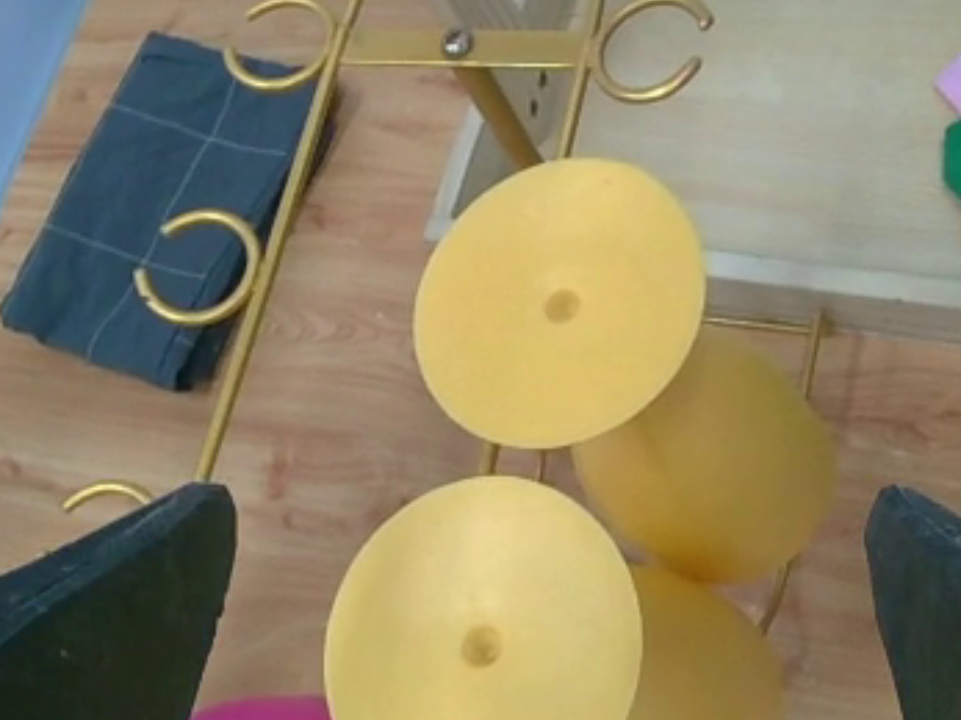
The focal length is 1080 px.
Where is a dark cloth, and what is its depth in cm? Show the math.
Position in the image: (186, 142)
Endpoints: (98, 365), (215, 51)
Size in the image = sqrt((215 - 98)^2 + (365 - 51)^2) = 335 px
Actual size ≈ 23.6 cm
Depth = focal length * actual size / size in the image = 1080 * 23.6 / 335 = 76.1 cm
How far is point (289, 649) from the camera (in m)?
0.623
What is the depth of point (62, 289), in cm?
73.2
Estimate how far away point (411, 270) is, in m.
0.692
